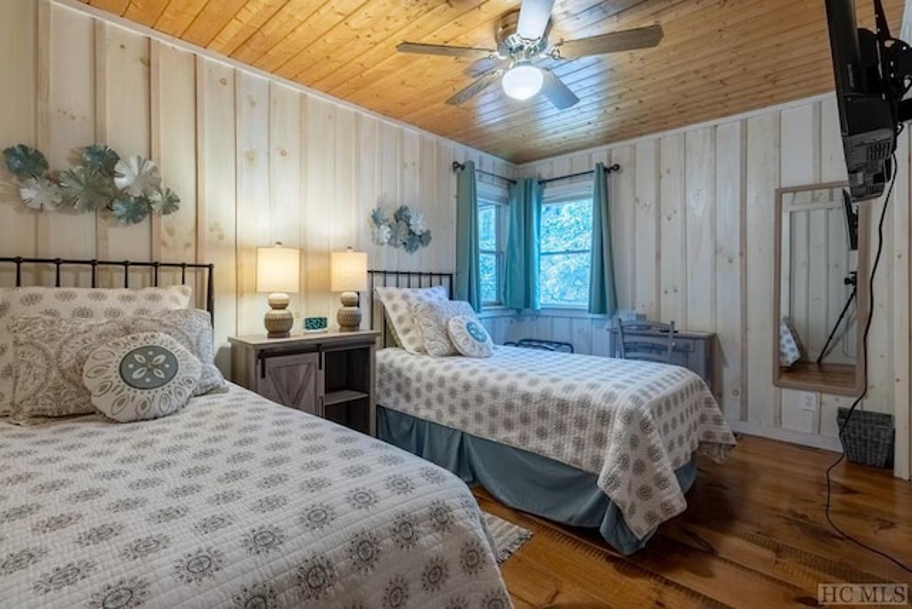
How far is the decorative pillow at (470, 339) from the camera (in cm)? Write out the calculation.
Endpoints: (448, 336), (490, 336)
Physical size ~ 28.2 cm
Apparent size = 490 - 448 = 42 px
Focal length ~ 440 px
Distance = focal length * physical size / apparent size = 440 * 28.2 / 42 = 295.4 cm
